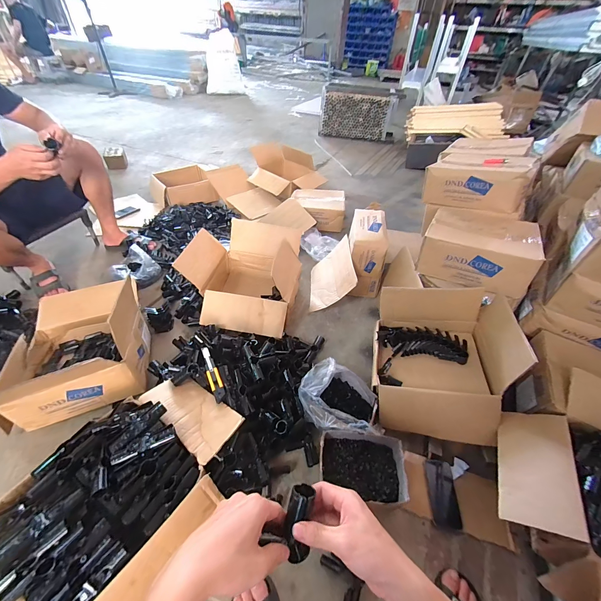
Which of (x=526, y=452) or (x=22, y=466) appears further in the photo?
(x=22, y=466)

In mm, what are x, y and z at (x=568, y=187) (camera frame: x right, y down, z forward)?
(1221, -516, 1259)

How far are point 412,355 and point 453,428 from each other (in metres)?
0.23

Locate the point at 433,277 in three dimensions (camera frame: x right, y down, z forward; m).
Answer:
(0.456, -0.079, 0.947)

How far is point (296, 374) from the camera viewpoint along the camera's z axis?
85.9cm

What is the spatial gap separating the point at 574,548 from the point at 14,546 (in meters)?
0.99

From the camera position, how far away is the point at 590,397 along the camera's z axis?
2.303ft

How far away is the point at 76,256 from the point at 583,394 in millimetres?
2198

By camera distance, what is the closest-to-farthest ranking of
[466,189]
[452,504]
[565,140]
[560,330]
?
[452,504] → [560,330] → [466,189] → [565,140]

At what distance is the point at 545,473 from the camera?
583mm

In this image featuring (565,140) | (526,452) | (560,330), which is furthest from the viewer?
(565,140)

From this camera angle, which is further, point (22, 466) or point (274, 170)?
point (274, 170)

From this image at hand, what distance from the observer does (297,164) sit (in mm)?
2223

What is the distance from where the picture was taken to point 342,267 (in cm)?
118.4

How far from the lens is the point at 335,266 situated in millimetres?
1222

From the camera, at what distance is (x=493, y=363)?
0.78 metres

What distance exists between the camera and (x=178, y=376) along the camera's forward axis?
30.57 inches

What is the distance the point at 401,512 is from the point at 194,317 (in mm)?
914

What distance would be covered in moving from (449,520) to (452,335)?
1.683 ft

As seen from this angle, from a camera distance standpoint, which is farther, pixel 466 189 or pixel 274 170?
pixel 274 170

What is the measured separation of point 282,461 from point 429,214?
3.440 feet

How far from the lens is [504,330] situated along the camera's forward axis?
0.77 meters

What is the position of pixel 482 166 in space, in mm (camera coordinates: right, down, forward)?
(741, -545, 1125)
